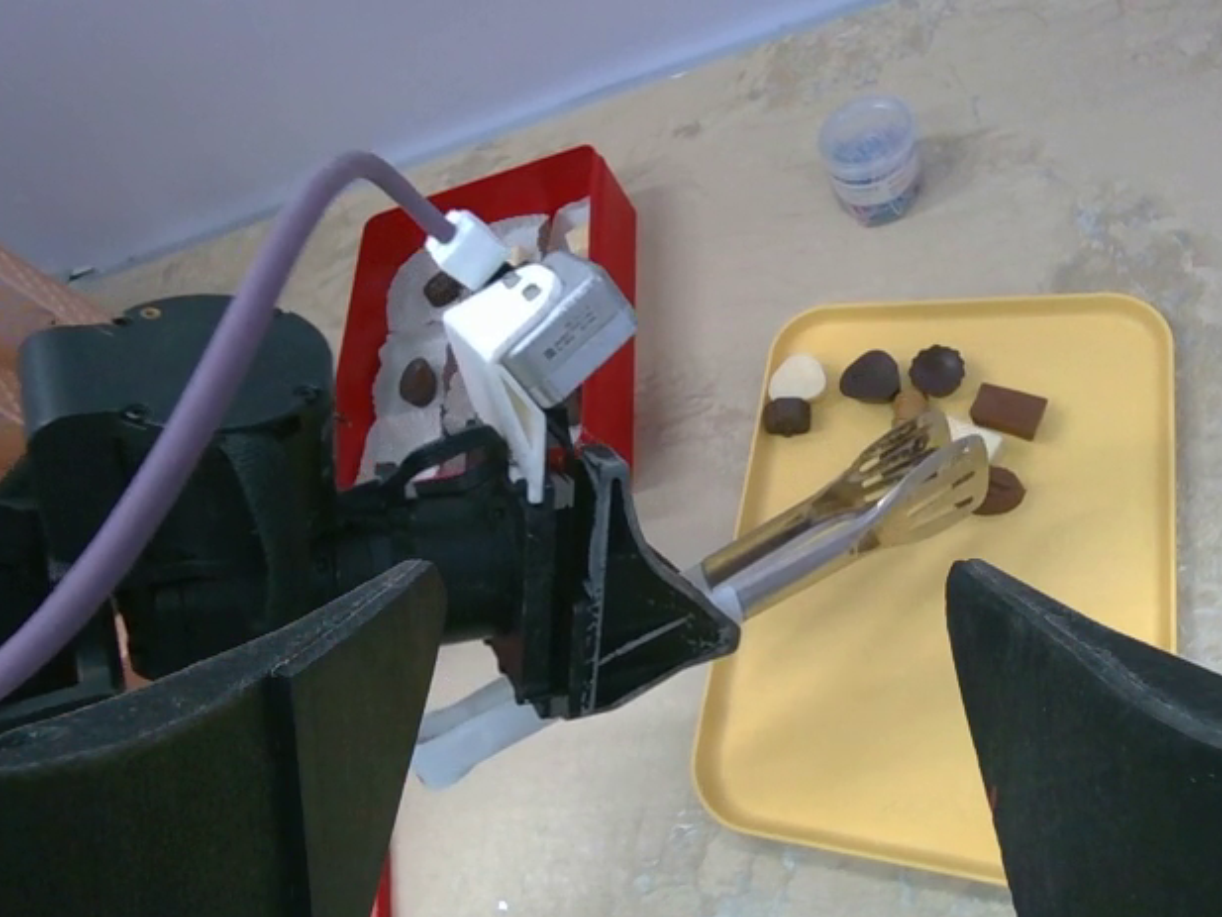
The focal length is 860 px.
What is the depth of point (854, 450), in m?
0.492
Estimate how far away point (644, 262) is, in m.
0.615
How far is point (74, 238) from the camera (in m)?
0.887
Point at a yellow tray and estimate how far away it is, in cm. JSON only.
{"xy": [834, 771], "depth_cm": 42.3}
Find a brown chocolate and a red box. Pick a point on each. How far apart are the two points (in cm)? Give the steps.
Brown chocolate: pixel (1009, 410), depth ≈ 45.2 cm
Red box: pixel (571, 177), depth ≈ 61.9 cm
Difference in the image plane ≈ 31.5 cm
Depth difference = 61.9 − 45.2 = 16.7 cm
Distance = √(difference in the image plane² + depth difference²) = √(31.5² + 16.7²) = 35.7 cm
